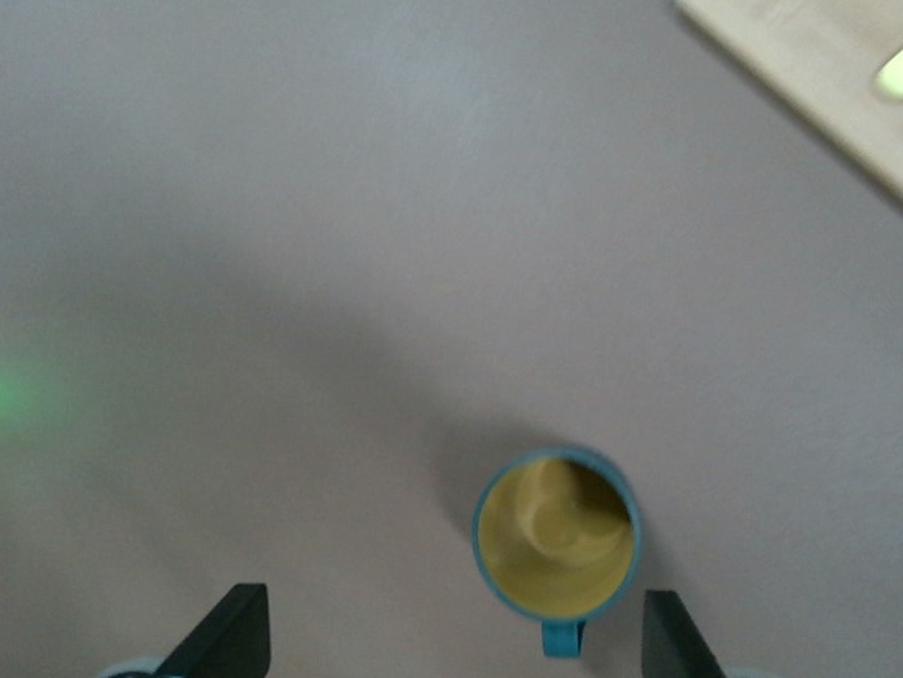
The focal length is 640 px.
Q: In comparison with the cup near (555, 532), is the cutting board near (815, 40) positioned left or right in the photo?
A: right
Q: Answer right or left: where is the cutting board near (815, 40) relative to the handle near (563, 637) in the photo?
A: right
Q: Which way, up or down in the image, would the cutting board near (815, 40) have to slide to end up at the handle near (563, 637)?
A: down
